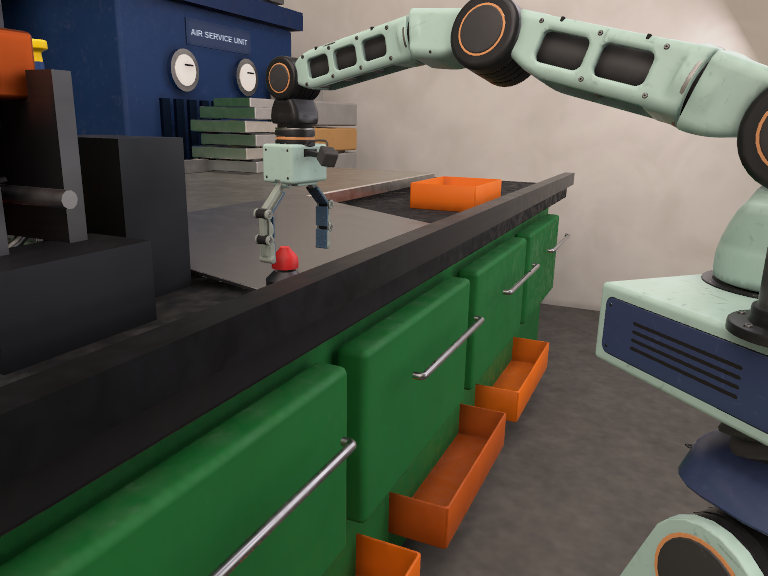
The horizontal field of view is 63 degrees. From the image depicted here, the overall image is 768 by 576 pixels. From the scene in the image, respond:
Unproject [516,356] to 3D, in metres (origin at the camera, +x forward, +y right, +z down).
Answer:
(2.846, 0.599, 0.310)

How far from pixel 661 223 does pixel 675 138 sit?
505mm

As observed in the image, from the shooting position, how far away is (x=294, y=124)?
978 mm

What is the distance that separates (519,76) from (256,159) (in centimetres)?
225.3

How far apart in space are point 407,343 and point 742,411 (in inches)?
36.47

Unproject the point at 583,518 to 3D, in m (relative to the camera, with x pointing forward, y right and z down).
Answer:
(1.930, 0.612, 0.707)

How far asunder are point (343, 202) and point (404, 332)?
3.600 feet

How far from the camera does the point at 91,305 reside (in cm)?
82.8

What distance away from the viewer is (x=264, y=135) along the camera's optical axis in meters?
2.76

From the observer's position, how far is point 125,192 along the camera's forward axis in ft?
3.18

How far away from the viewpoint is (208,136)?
9.206ft

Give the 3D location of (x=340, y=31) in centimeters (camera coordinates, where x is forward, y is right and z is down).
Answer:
(442.2, -30.6, -180.2)

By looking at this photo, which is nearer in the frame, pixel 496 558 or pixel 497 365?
pixel 496 558

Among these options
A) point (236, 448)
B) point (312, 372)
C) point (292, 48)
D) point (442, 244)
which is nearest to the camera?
point (236, 448)

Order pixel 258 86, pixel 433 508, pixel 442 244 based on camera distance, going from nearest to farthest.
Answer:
pixel 442 244, pixel 433 508, pixel 258 86

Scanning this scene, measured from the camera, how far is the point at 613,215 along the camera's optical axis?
394.5cm

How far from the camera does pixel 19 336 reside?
73.9 cm

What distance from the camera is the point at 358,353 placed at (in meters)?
1.20

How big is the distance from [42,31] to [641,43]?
2924 millimetres

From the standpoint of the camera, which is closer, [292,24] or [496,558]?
[496,558]

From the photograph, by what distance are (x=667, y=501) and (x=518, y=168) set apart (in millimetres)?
2561

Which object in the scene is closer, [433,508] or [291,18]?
[433,508]

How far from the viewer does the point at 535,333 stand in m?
3.36
